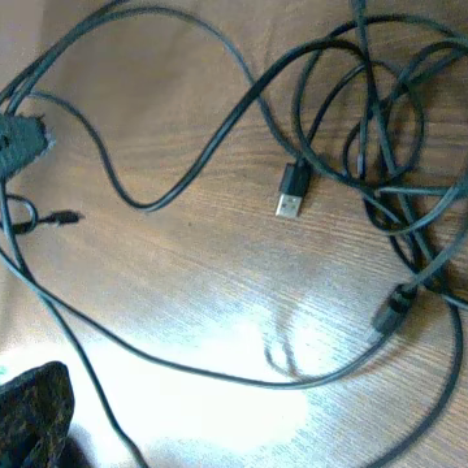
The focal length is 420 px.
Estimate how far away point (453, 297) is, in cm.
16.6
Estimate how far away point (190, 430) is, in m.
0.307
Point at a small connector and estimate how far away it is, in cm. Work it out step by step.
Position in the image: (294, 183)
Endpoints: (286, 217), (300, 160)
Apparent size = √((300 - 286)² + (217 - 160)²) = 59 px
Physical size ≈ 3.3 cm
Depth = focal length × physical size / apparent size = 420 × 3.3 / 59 = 23.5 cm
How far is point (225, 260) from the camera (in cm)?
29.2
